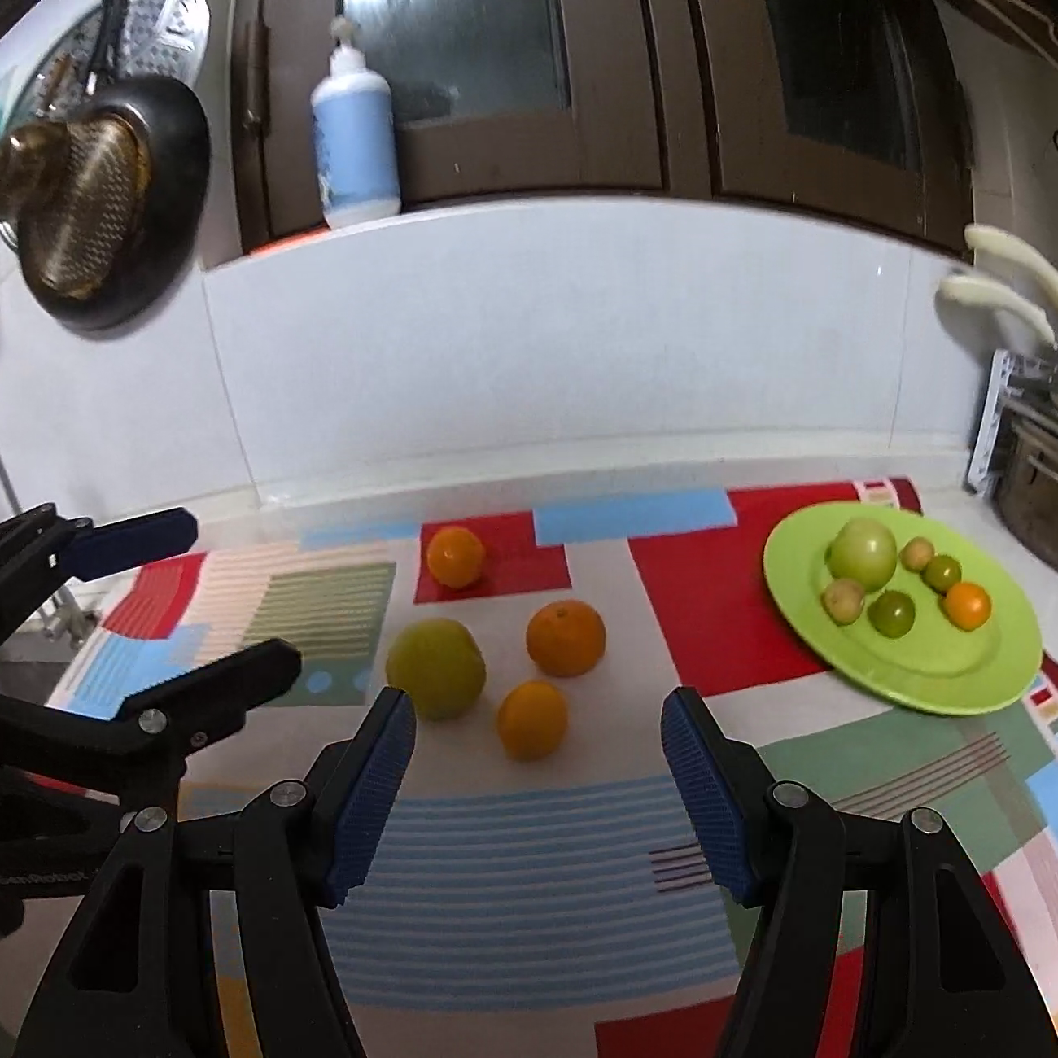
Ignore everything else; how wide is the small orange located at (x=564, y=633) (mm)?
Approximately 41 mm.
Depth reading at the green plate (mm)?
Approximately 220 mm.
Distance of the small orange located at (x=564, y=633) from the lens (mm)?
Approximately 251 mm.
